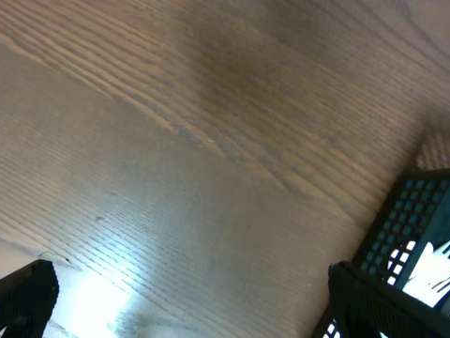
fingertip distance (the dark basket at (432, 210)) ... 272 millimetres
